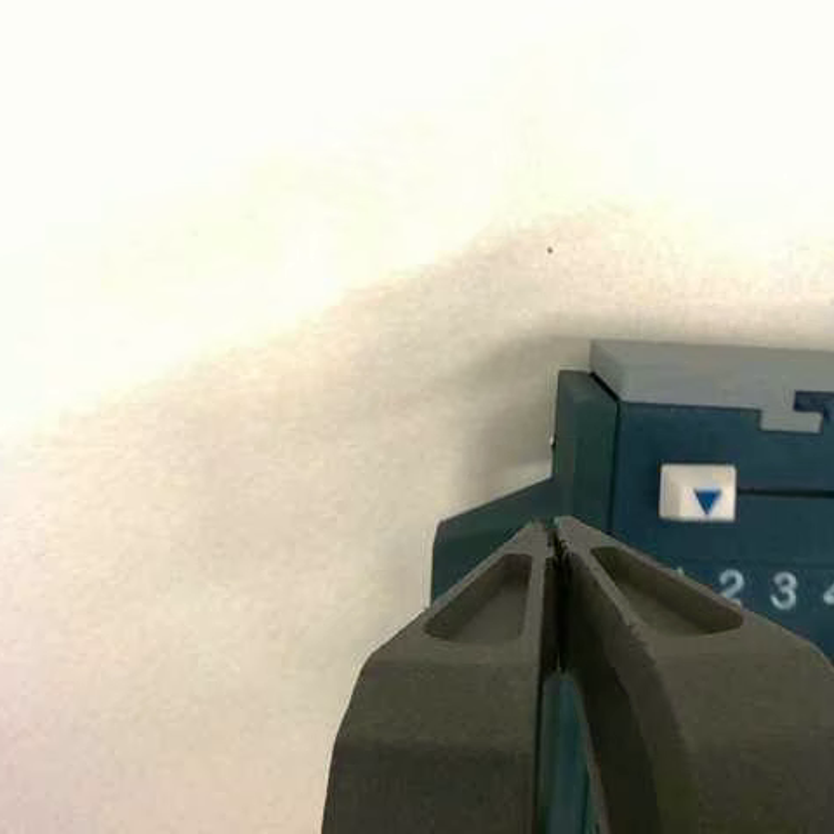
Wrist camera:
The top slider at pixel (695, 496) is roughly two centimetres across.
